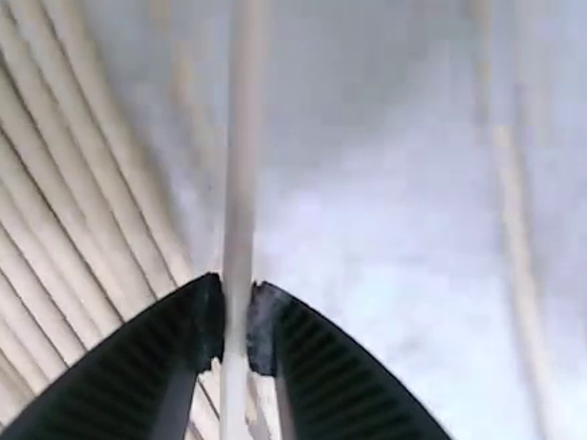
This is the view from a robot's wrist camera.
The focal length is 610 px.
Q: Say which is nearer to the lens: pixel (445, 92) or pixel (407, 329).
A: pixel (445, 92)
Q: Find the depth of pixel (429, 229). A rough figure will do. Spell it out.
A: seventeen centimetres
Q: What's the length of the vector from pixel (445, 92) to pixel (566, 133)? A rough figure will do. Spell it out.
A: four centimetres
